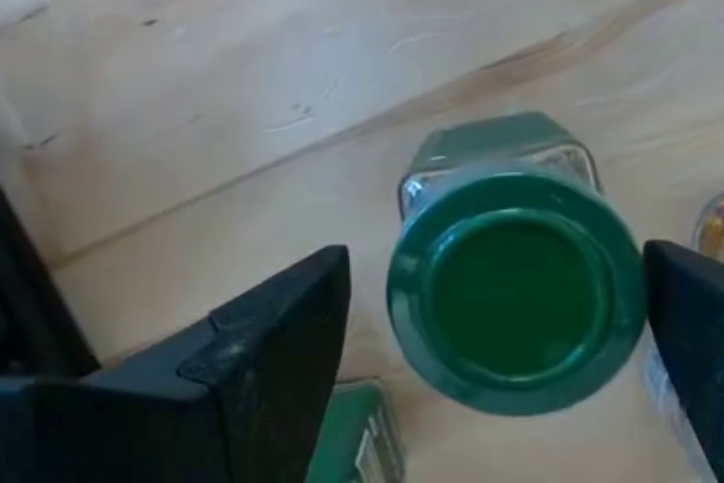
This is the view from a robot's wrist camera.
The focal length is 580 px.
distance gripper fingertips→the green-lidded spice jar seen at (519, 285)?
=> Around 1.6 cm
